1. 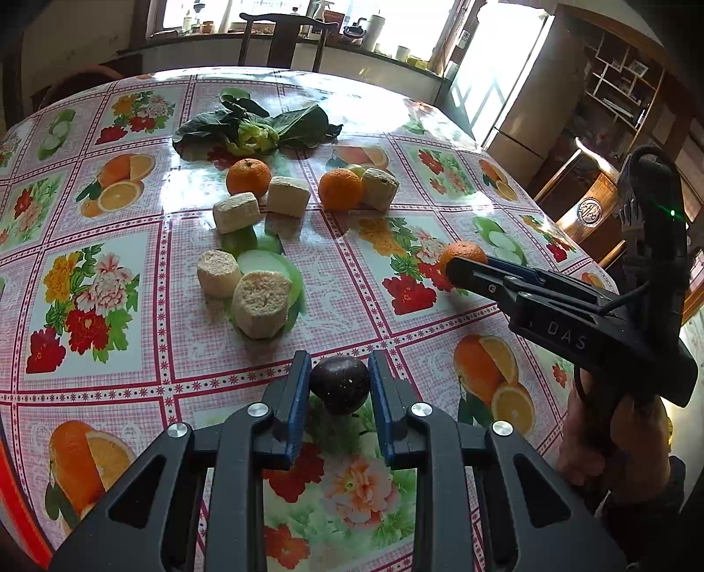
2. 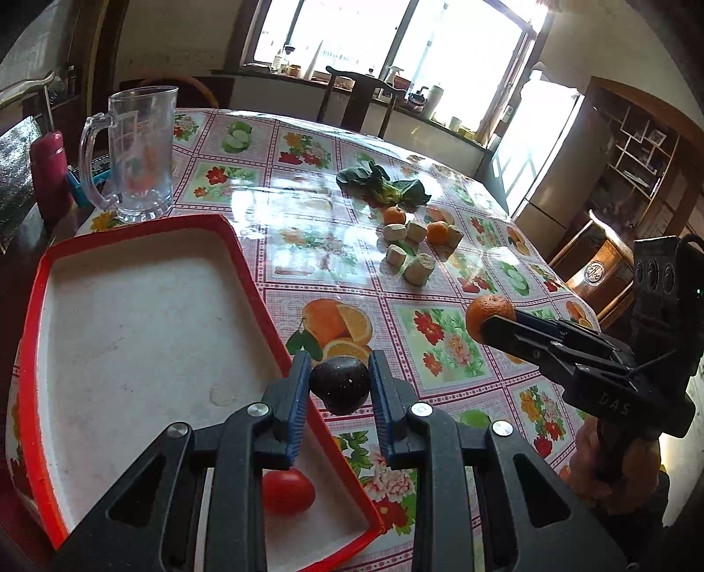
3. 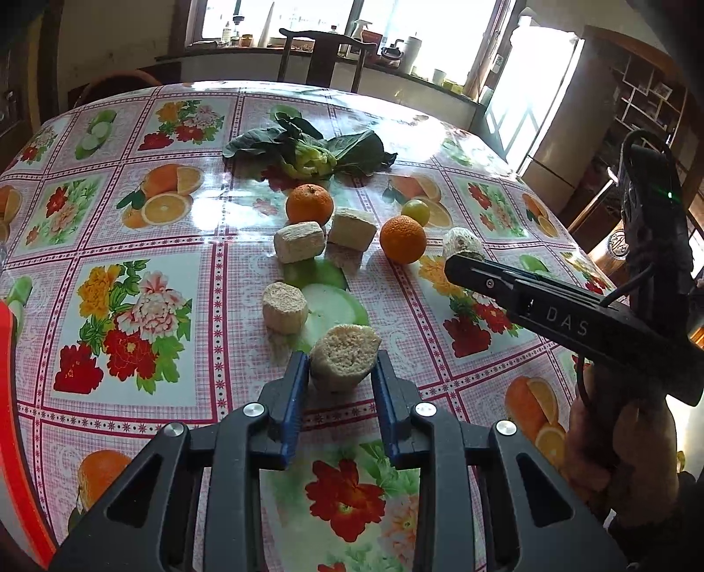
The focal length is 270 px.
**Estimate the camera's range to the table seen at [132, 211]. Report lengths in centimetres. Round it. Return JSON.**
{"value_cm": 17}

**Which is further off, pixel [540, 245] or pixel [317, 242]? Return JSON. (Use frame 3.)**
{"value": "pixel [540, 245]"}

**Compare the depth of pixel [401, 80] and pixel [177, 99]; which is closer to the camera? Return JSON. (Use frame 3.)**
{"value": "pixel [177, 99]"}

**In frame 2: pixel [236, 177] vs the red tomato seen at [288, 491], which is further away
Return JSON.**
{"value": "pixel [236, 177]"}

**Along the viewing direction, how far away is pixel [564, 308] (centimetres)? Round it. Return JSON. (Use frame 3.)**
{"value_cm": 8}

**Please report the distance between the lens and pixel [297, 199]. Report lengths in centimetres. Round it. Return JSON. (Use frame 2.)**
{"value_cm": 37}

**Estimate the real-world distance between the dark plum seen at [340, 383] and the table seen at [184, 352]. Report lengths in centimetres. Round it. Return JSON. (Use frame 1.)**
{"value_cm": 8}

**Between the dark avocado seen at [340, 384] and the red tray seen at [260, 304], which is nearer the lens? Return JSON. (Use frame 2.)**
{"value": "dark avocado"}

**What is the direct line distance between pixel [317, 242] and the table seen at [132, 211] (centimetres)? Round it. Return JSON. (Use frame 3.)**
{"value_cm": 16}

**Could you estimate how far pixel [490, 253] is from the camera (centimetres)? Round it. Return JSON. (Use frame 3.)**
{"value_cm": 25}

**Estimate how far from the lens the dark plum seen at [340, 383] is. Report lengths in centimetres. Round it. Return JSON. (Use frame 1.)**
{"value_cm": 11}

